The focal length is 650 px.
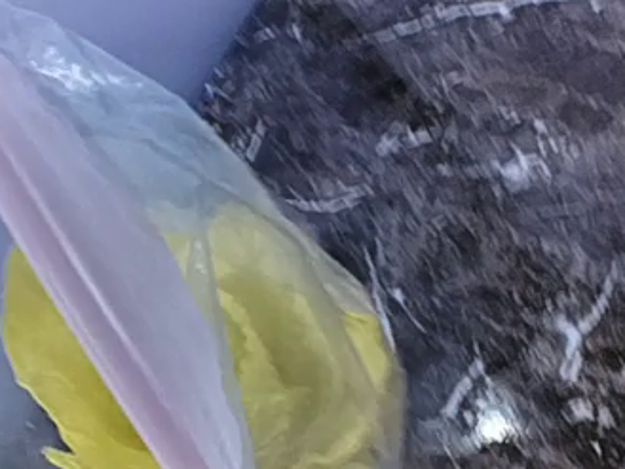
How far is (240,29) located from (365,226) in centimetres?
36.6

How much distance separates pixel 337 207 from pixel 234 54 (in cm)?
29.3

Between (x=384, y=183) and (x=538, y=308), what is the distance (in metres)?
0.160

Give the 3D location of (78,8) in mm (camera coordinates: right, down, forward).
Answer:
(-242, -243, 631)

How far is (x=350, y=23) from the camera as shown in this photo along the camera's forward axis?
592mm

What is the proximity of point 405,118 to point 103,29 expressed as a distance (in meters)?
0.363

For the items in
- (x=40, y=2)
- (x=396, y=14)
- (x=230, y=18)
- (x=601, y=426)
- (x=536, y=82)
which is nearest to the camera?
(x=601, y=426)

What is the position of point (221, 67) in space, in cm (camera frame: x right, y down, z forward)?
(-9.9, -18.6, 70.0)

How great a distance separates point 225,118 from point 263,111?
54 mm

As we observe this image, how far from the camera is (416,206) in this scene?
441mm

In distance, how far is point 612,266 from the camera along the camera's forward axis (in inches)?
13.15

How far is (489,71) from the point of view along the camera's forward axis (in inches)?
18.03

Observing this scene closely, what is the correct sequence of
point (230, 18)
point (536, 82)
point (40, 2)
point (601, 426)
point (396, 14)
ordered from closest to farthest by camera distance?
point (601, 426)
point (536, 82)
point (396, 14)
point (40, 2)
point (230, 18)

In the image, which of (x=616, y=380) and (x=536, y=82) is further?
(x=536, y=82)

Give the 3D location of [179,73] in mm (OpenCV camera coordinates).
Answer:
(-151, -188, 726)

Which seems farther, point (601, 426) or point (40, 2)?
point (40, 2)

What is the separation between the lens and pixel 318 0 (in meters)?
0.645

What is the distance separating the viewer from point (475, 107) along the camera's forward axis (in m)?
0.449

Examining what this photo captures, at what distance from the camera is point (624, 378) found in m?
0.302

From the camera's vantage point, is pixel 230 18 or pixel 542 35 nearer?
pixel 542 35

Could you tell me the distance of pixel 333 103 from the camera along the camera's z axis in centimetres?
54.8

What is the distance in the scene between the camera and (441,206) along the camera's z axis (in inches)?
16.83
